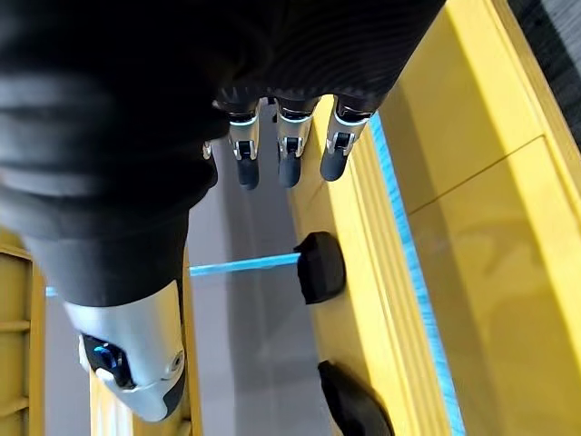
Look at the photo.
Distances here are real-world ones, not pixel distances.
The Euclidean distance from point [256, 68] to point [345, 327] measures 0.412m.
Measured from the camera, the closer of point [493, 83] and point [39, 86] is point [39, 86].
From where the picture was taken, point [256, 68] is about 0.066m away.
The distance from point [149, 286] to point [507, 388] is 0.743m.
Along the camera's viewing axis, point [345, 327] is 0.422m out.
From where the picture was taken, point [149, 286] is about 0.072m away.
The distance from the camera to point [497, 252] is 0.544m.
